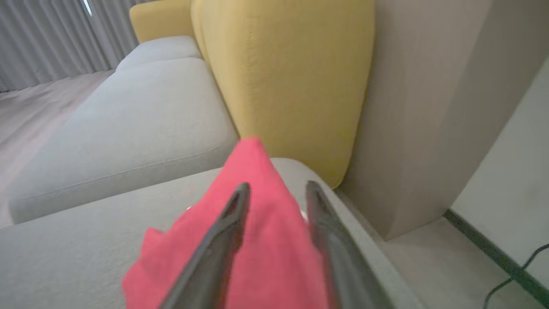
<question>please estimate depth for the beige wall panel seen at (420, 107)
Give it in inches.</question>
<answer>~15.8 inches</answer>
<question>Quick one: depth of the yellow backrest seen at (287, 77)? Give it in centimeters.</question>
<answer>~41.0 centimeters</answer>
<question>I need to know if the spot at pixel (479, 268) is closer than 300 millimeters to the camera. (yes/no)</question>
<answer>no</answer>
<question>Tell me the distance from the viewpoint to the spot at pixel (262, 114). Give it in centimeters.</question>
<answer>~45.3 centimeters</answer>
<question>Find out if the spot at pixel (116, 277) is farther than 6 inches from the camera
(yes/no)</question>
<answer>yes</answer>
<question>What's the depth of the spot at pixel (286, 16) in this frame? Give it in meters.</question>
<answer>~0.353 meters</answer>
